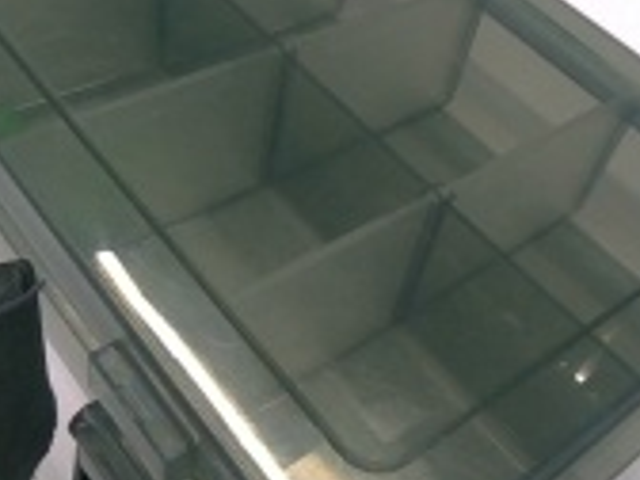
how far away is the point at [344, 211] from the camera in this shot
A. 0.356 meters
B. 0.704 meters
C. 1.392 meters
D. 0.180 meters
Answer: D
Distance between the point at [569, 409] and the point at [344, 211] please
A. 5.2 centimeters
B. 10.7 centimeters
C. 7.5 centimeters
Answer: C
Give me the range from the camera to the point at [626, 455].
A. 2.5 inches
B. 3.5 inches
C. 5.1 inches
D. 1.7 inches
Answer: C
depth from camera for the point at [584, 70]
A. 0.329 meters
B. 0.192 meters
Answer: B
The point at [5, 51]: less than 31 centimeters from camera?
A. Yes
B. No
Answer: A
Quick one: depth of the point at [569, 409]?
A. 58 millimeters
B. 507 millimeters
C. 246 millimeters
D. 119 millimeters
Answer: D
